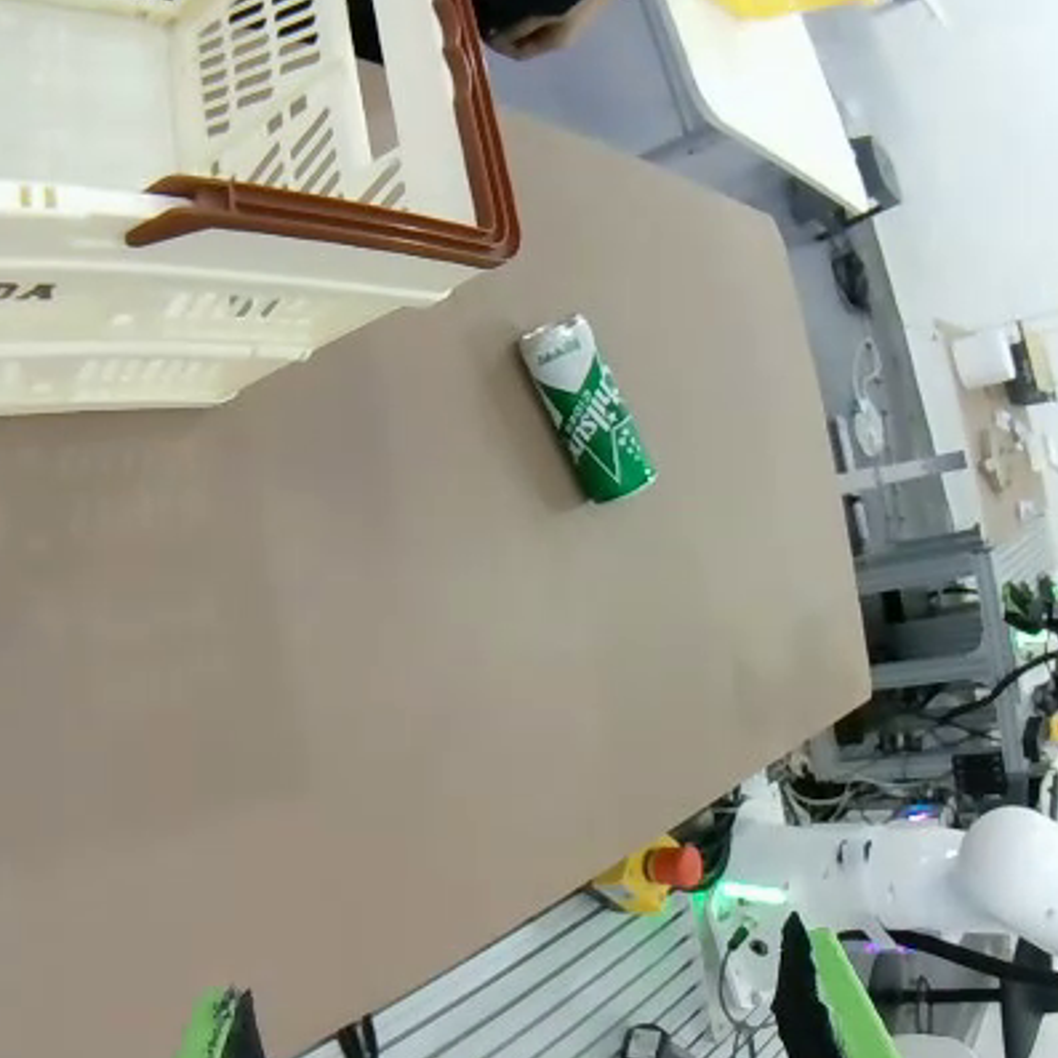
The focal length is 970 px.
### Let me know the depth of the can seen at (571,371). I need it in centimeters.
about 70.3 centimeters

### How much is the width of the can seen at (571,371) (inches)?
about 2.2 inches

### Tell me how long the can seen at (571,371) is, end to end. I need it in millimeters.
about 148 millimeters

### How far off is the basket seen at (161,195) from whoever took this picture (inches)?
about 9.6 inches

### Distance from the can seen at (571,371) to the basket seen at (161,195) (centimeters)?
about 49.4 centimeters

